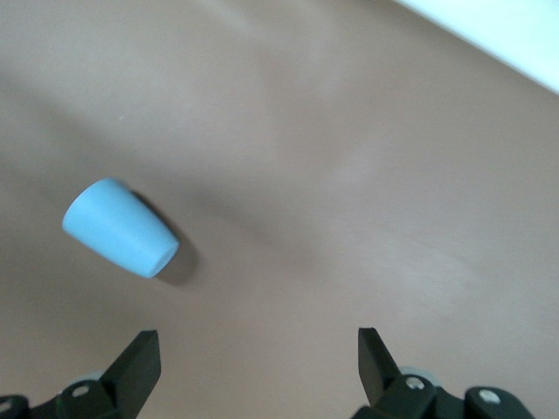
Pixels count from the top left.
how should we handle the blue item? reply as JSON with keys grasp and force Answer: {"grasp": "pinch across the sides, fingers either side of its long axis", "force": "light, so it doesn't deform or roll away"}
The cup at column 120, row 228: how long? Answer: It's about 0.118 meters long.
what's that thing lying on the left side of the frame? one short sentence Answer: It looks like a cup lying on its side.
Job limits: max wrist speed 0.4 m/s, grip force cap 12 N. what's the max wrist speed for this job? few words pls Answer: 0.4 m/s
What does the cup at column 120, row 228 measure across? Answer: I'd say 0.075 meters.
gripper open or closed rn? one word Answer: Open
